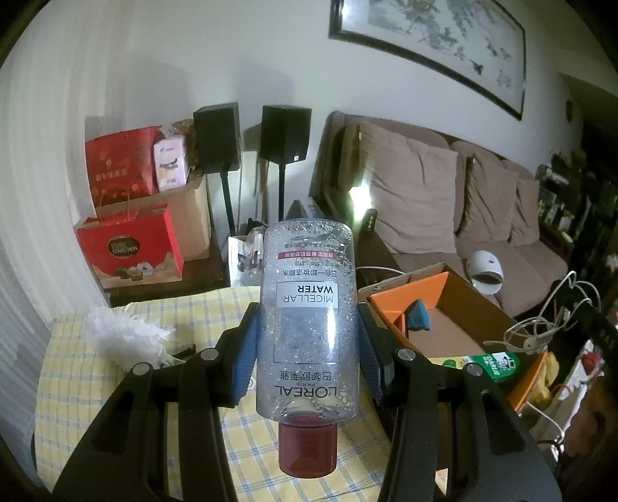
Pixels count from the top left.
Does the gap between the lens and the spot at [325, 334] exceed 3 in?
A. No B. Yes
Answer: B
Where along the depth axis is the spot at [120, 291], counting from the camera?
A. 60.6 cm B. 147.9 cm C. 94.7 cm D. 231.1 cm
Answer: A
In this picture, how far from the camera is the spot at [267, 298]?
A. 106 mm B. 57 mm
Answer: A
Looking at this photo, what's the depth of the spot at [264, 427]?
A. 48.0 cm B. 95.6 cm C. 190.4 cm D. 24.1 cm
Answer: D
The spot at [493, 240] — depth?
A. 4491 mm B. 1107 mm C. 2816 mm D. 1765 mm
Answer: B
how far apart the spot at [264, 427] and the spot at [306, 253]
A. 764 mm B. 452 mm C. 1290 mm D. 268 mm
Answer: D
